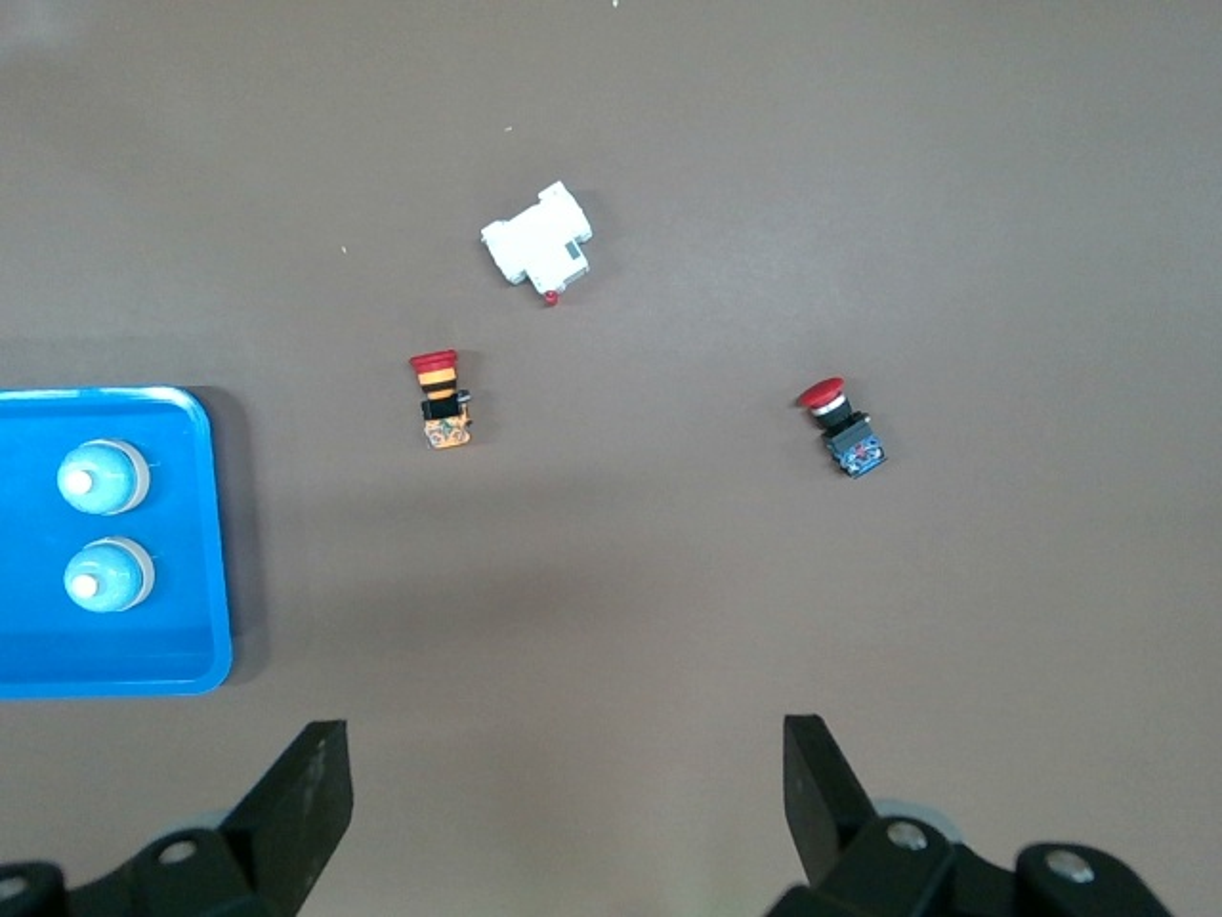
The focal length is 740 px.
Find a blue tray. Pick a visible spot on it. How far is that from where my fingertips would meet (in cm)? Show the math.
Where the fingertips would meet: at (566, 730), depth ≈ 16.4 cm
Blue tray: at (172, 644), depth ≈ 65.4 cm
Ahead = object depth - fingertip depth = 65.4 - 16.4 = 49.0 cm
Right of the fingertips ≈ -38.4 cm
Down from the fingertips ≈ 10.4 cm
Distance = √(ahead² + right² + down²) = √(49.0² + (-38.4)² + 10.4²) = 63.1 cm
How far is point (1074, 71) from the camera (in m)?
0.581
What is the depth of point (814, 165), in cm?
59.4
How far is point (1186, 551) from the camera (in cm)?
62.9
